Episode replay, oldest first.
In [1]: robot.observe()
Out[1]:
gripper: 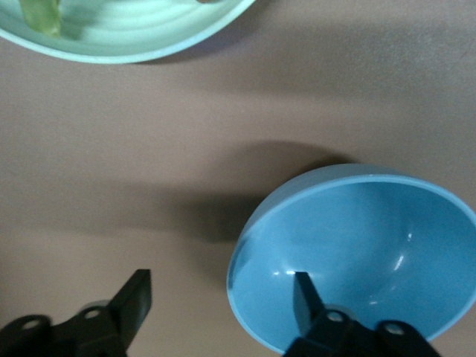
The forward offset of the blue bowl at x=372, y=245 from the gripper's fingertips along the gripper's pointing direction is 0.036 m.
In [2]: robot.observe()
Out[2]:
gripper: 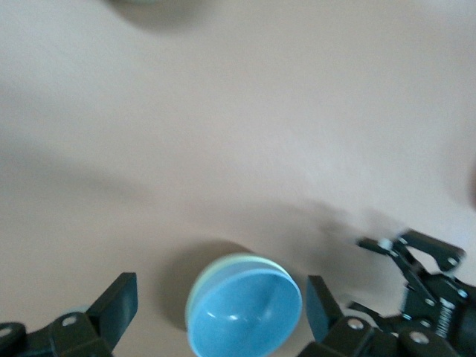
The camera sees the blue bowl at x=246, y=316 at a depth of 0.380 m.
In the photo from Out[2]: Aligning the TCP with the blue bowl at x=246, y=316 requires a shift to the right.
